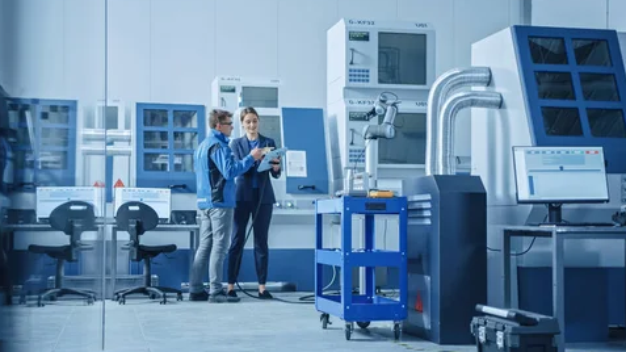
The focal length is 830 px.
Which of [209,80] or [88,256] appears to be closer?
[88,256]

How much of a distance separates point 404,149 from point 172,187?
2.15 metres

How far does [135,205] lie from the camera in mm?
6670

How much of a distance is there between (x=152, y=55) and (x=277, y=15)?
143cm

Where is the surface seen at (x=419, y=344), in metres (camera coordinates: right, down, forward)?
(0.56, 0.89, 4.36)

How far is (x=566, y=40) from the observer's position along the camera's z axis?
4982 millimetres

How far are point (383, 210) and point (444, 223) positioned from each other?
37cm

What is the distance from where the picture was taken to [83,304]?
204 cm

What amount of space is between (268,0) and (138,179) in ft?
8.88

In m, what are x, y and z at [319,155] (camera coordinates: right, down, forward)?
(0.06, -0.19, 7.79)

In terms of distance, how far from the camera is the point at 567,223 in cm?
401

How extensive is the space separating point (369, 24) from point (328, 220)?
1.84 m

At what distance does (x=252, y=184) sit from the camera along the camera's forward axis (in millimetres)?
6772

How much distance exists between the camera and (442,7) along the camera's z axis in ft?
31.6

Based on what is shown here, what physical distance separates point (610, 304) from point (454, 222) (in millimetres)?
1115

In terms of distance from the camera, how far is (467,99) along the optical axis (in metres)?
4.90

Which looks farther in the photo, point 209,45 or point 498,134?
point 209,45

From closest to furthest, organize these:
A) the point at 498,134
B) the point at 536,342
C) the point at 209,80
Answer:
1. the point at 536,342
2. the point at 498,134
3. the point at 209,80

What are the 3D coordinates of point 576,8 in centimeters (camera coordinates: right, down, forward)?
(266, -169, 841)

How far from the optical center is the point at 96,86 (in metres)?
2.23

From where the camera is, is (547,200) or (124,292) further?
(124,292)

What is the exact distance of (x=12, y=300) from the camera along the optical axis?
0.86 metres

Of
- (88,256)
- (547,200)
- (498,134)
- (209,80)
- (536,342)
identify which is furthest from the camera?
(209,80)
